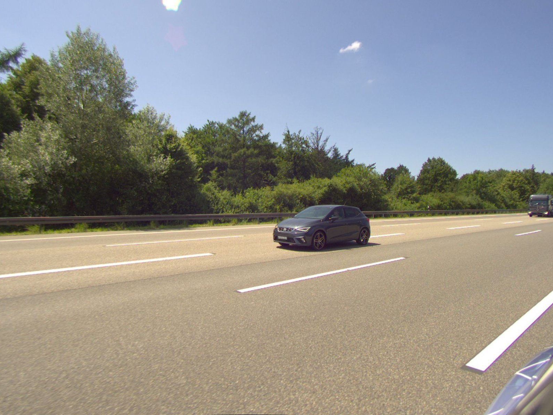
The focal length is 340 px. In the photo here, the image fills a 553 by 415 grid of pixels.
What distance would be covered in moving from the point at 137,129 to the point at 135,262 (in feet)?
71.1

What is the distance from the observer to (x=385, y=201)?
4598cm

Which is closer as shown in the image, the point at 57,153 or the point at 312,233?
the point at 312,233

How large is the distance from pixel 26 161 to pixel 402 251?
20230mm

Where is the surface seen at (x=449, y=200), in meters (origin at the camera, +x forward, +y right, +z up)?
(62.26, 30.06, 1.25)

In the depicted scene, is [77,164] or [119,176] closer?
[77,164]

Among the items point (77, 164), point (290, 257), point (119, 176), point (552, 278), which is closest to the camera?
point (552, 278)

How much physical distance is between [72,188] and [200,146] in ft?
113

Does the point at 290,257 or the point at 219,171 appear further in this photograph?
the point at 219,171

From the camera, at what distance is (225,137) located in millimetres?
50462

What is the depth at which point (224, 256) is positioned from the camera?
9.50 metres

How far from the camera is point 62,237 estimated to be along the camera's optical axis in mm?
13622

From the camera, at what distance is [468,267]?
8542 millimetres

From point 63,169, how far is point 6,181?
3.26 m

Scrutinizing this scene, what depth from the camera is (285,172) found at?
6174 centimetres

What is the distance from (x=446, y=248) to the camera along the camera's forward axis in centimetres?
1197

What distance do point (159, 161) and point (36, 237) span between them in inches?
448

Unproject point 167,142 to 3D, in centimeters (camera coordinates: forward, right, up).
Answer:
(2575, -838, 481)

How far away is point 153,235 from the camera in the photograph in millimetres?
14927

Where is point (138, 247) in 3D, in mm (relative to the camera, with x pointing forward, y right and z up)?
(10774, -4462, -1247)

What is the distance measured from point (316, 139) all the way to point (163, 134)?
153ft

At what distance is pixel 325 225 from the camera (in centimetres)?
1132

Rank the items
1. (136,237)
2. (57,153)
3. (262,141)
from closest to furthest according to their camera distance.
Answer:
(136,237) → (57,153) → (262,141)
